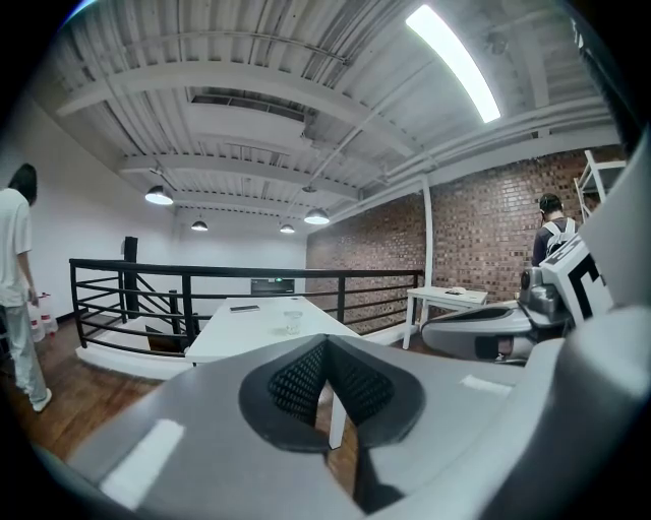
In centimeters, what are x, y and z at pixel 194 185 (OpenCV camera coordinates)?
(-362.9, -208.5, 327.6)

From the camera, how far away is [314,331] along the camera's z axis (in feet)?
1.954

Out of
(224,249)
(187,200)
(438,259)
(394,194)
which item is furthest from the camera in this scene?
(224,249)

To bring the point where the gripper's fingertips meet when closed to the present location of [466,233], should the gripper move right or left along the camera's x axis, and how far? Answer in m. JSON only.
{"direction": "right", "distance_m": 1.987}

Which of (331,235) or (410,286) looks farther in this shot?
(331,235)

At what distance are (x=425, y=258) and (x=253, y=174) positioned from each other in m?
3.481

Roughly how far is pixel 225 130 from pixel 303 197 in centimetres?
311.2

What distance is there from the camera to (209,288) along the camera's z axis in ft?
15.546

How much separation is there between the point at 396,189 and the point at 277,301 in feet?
9.452

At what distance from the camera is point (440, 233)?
2.037 m

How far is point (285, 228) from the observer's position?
5.243 m

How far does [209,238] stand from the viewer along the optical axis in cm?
505.0

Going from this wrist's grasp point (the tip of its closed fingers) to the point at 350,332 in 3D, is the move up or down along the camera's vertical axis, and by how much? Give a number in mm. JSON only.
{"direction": "down", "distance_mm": 247}

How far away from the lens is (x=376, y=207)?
3273mm

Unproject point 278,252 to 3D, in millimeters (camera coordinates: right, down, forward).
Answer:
(-1957, -305, 6302)

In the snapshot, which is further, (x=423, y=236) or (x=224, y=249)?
(x=224, y=249)

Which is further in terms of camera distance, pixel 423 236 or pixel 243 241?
pixel 243 241

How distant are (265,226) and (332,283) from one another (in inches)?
141.94

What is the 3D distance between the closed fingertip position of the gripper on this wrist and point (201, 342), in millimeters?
552

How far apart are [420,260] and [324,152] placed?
2.369m

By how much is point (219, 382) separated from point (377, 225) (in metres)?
3.498

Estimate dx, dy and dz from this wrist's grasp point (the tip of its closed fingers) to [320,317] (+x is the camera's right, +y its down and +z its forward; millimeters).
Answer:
(-27, 248, 657)

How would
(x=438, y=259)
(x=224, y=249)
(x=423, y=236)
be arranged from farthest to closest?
(x=224, y=249)
(x=423, y=236)
(x=438, y=259)

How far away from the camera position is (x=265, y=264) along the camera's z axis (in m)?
6.059

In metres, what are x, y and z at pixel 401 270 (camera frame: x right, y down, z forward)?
(1.069, 0.155, 2.003)

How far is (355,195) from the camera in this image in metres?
3.636

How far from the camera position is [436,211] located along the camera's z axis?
6.843 ft
